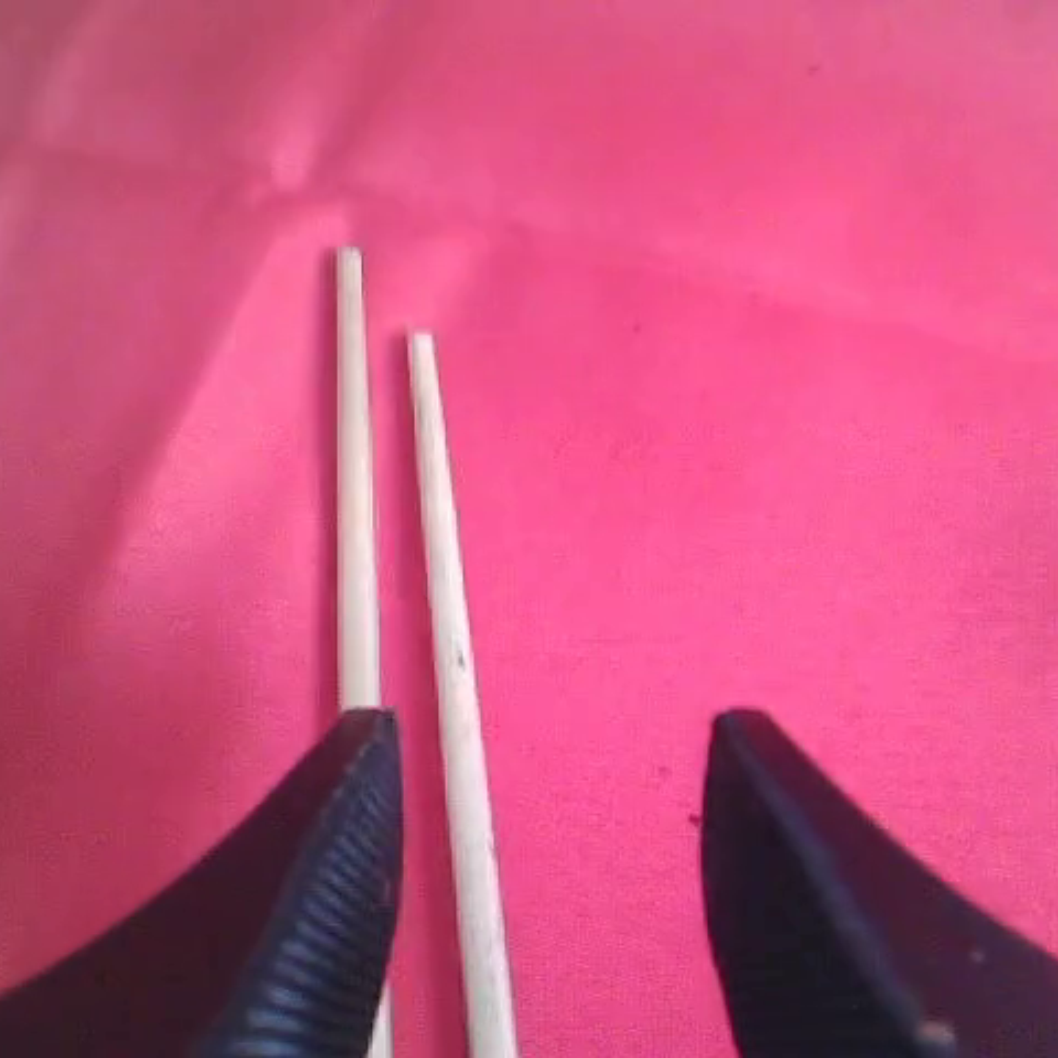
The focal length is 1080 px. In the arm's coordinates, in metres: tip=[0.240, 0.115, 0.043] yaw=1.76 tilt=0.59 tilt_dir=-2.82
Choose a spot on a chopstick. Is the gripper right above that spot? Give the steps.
Chopstick: pixel (461, 748)
Going straight down, the gripper lands at: (577, 776)
Offset right in the picture ~ -0.019 m
Offset up in the picture ~ 0.004 m
Picture right, in the arm's axes = (cos(yaw), sin(yaw)) = (cos(1.76), sin(1.76)) = (-0.188, 0.982)
Picture up, in the arm's axes = (-sin(yaw), cos(yaw)) = (-0.982, -0.188)
Move = offset right * picture right + offset up * picture up = -0.019 * (-0.188, 0.982) + 0.004 * (-0.982, -0.188) = (0.000, -0.019) m
Target = tip + move = (0.240, 0.115) + (0.000, -0.019) = (0.240, 0.096) m
Distance to move = sqrt(0.000**2 + (-0.019)**2) = 0.019 m
Lined up (within 0.02 m)? 0.019 < 0.02, so yes
